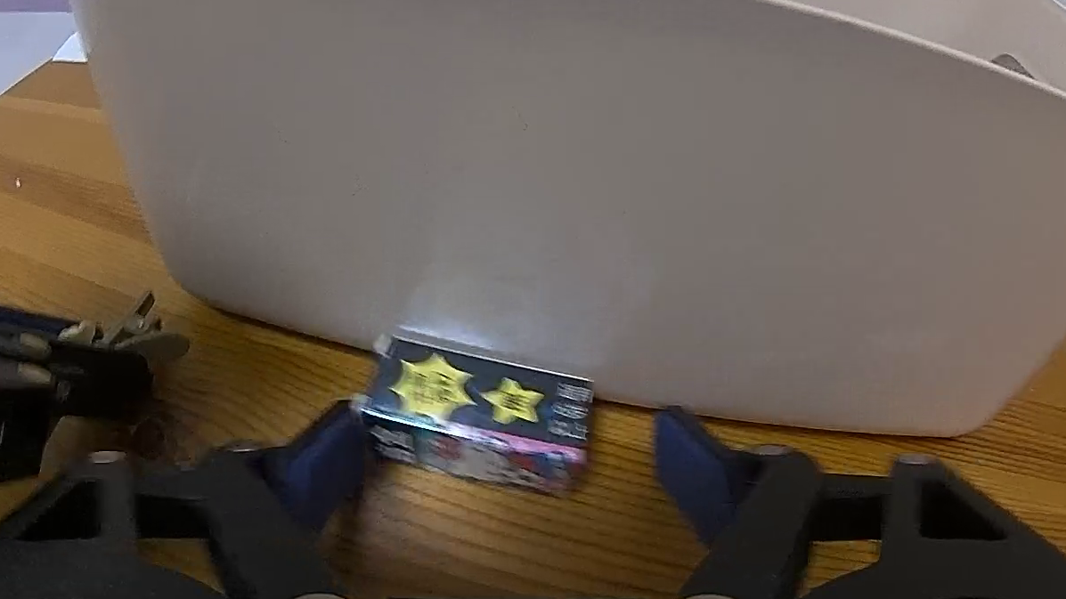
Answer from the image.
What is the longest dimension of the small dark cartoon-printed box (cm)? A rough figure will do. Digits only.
5
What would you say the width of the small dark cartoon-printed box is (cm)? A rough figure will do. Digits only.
3
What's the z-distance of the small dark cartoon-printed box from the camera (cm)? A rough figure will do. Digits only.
14
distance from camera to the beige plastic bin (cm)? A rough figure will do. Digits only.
11
